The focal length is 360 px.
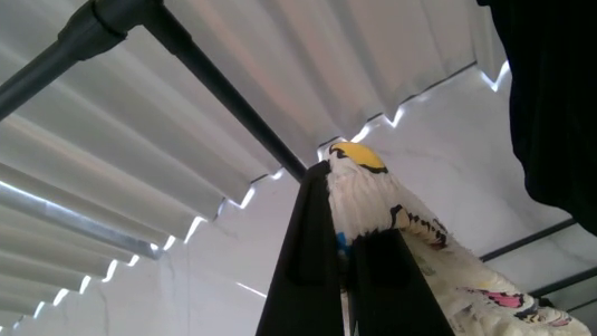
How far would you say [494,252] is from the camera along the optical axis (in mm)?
1067

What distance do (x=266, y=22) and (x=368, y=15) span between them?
32.8cm

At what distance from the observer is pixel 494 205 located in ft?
3.73

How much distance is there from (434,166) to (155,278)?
1285mm

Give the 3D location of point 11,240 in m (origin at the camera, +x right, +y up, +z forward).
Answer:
(-1.130, -0.286, 1.411)

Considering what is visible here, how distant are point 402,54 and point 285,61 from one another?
0.44 metres

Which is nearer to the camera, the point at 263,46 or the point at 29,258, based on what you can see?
the point at 263,46

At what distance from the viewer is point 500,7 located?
459 millimetres

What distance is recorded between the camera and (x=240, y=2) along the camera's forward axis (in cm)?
97.0

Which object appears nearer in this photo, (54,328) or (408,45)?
(408,45)

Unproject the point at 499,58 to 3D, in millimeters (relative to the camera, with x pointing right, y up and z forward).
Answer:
(718, 391, 1305)

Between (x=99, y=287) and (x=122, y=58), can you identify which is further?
(x=99, y=287)

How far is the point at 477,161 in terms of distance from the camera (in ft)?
4.06

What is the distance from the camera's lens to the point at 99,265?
67.76 inches

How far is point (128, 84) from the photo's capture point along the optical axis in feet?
3.54

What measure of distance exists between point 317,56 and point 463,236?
0.74m

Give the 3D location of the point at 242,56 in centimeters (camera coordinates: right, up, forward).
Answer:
(-16.8, 33.3, 110.1)

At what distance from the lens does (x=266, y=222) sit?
1.51m

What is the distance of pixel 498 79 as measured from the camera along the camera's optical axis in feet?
4.41

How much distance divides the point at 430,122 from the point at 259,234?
0.81 m

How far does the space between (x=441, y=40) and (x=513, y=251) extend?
2.515ft
